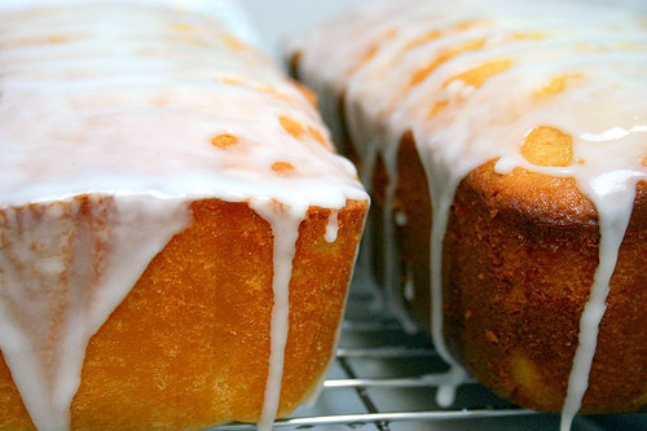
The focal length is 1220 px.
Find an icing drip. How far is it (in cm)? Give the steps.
Pixel: (597, 306)
Opposite edges: (566, 430), (625, 174)
Apparent size = √((625 − 566)² + (430 − 174)²) = 263 px
Physical size ≈ 6.8 cm
Depth = focal length × physical size / apparent size = 1220 × 6.8 / 263 = 31.5 cm
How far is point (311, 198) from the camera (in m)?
0.31
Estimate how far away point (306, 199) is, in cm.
30.9
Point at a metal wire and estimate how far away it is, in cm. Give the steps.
Pixel: (362, 386)
Opposite edges: (218, 427), (533, 412)
Apparent size = √((533 − 218)² + (427 − 412)²) = 315 px
Physical size ≈ 10.0 cm
Depth = focal length × physical size / apparent size = 1220 × 10.0 / 315 = 38.7 cm
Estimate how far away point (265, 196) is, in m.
0.30
